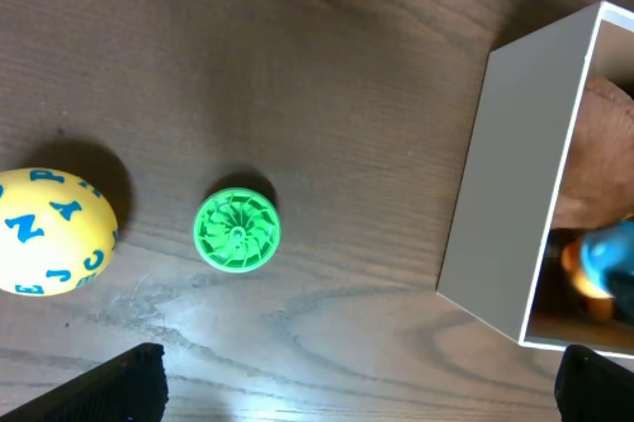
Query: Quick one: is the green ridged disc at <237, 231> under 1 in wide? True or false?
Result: false
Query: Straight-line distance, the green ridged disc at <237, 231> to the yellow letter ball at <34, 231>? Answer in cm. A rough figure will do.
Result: ~10 cm
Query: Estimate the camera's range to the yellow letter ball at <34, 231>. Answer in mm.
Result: Its depth is about 186 mm.
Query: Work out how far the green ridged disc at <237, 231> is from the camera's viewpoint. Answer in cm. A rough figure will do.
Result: Its depth is about 25 cm.
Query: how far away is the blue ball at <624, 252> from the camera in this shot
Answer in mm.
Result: 252 mm from the camera.
